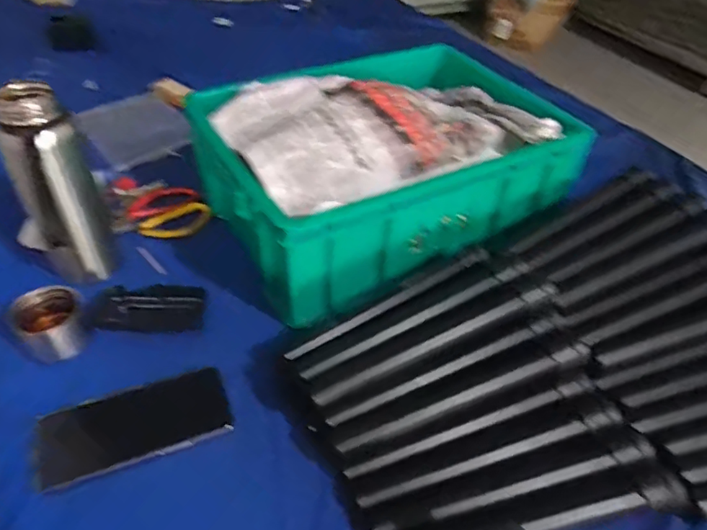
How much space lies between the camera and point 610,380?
1.681 feet

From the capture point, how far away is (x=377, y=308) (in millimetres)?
543

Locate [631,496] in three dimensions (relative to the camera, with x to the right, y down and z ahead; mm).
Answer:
(220, 183, 429)

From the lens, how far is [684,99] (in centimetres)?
218.6

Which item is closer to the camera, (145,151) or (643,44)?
(145,151)

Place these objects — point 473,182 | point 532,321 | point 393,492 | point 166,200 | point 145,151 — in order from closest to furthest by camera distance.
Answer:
point 393,492, point 532,321, point 473,182, point 166,200, point 145,151

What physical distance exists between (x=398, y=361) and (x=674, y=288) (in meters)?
0.321

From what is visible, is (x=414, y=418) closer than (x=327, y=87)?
Yes

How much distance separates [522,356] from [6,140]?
51.3 cm

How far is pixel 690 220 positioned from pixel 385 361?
0.393 meters

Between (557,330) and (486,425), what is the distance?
116mm

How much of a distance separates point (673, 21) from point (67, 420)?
2.789 meters

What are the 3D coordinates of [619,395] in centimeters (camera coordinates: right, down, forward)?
(24.9, 12.3, 50.8)

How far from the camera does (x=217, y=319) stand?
0.580 m

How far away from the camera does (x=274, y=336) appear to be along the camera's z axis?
0.573m

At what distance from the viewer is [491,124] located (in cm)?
65.5

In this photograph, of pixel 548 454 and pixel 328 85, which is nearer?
pixel 548 454

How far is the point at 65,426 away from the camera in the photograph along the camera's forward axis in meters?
0.471

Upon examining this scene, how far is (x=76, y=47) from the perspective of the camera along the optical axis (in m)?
1.110

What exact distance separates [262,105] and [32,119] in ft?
0.803

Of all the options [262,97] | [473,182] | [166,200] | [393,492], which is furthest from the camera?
[166,200]

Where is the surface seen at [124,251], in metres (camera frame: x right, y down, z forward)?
(-0.273, -0.016, 0.645)

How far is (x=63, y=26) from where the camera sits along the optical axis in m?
1.075
